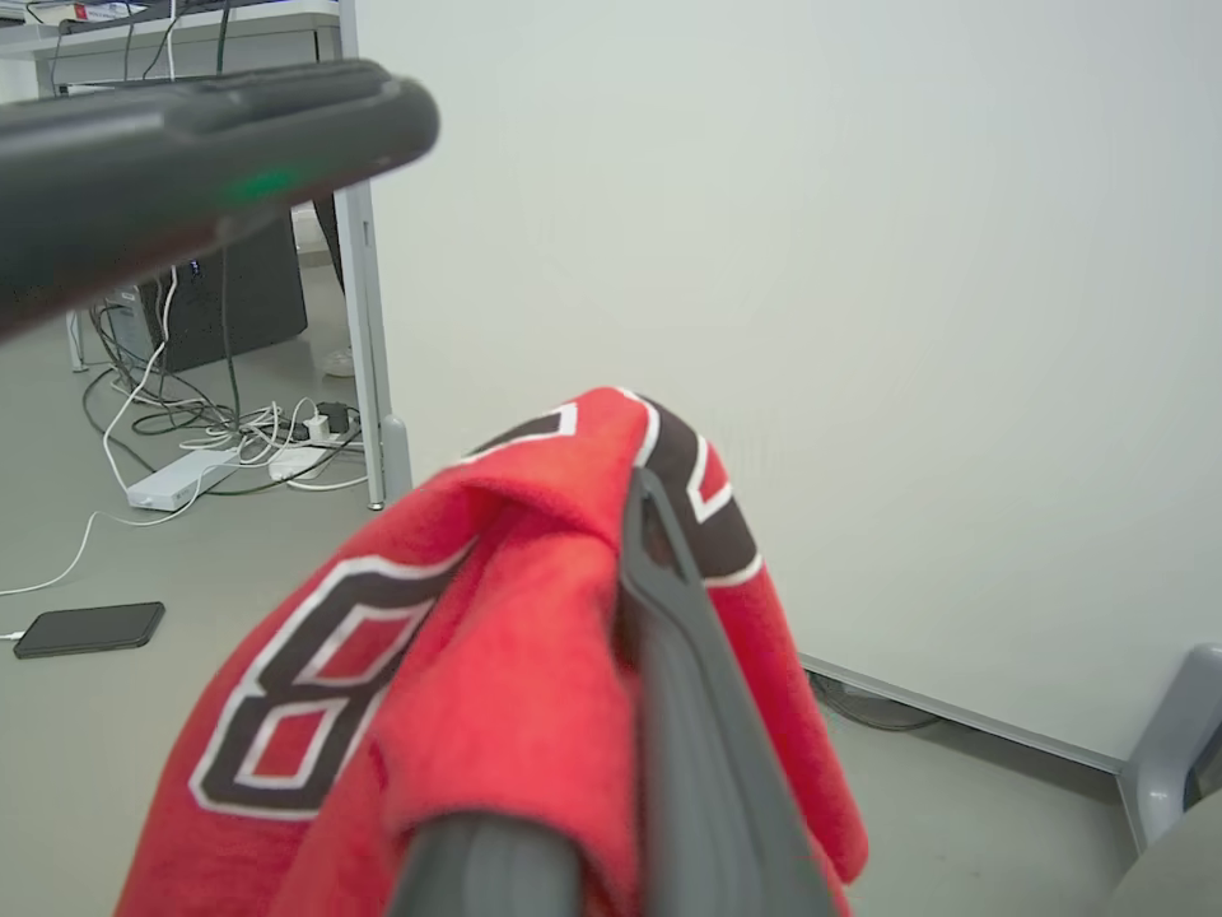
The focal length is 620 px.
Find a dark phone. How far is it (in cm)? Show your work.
Location: (66, 632)
Opposite edges: (23, 636), (158, 622)
Size in pixels = sqrt((158 - 23)^2 + (636 - 622)^2) = 136 px
True size ≈ 17.4 cm
Depth = focal length * true size / size in pixels = 620 * 17.4 / 136 = 79.3 cm
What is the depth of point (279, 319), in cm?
208.2
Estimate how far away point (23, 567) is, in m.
0.926
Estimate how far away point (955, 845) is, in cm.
60.2
